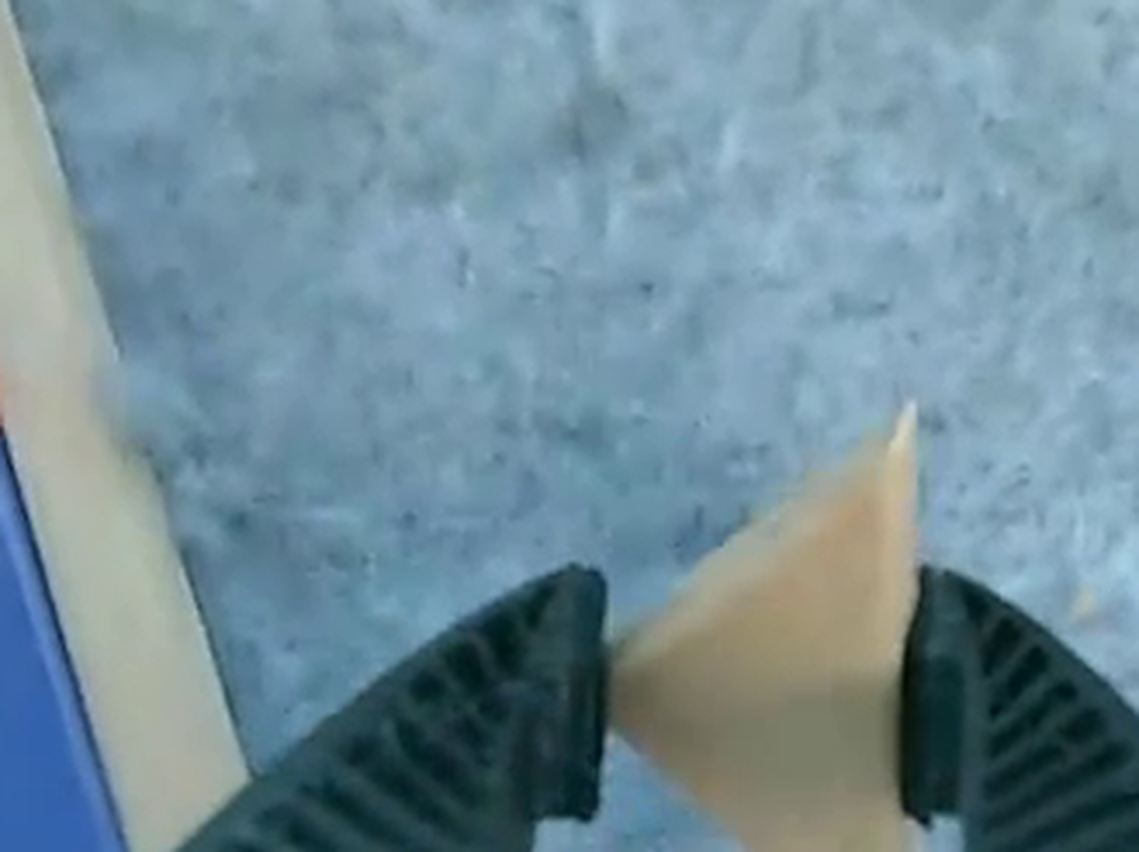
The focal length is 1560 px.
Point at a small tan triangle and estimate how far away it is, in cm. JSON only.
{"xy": [759, 687], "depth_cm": 12.1}
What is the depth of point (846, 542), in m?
0.118
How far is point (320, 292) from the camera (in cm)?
16.1
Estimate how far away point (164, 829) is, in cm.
14.4
